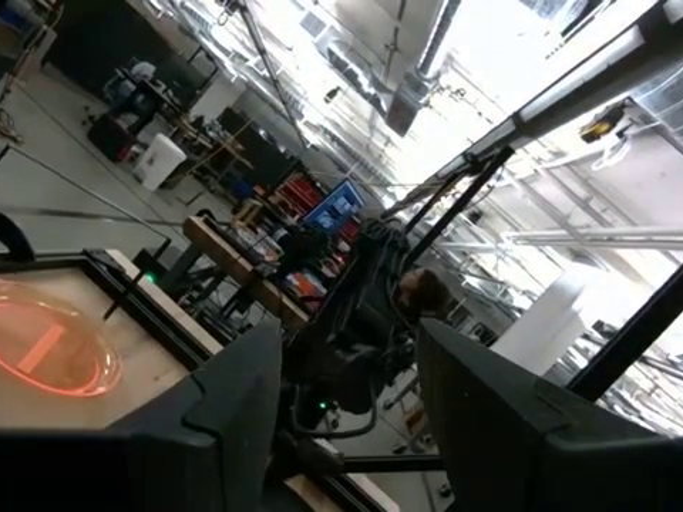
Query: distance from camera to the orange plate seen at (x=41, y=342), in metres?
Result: 0.44 m.
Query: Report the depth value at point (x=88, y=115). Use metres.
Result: 5.32 m.
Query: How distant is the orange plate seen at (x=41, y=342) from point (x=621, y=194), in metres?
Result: 4.39 m.
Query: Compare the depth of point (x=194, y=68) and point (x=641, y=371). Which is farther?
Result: Point (x=194, y=68).
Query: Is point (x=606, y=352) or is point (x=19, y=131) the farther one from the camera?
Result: Point (x=19, y=131).
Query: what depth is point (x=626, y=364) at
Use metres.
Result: 0.72 m.
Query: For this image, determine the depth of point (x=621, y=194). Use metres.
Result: 3.93 m.
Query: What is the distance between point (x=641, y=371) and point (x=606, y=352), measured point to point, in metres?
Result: 4.55 m.
